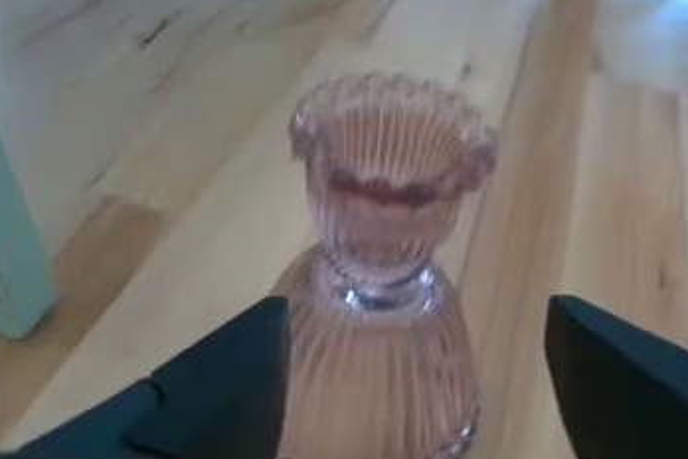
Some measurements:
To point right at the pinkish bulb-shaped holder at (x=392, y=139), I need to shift 0 inches left and 1 inch up.
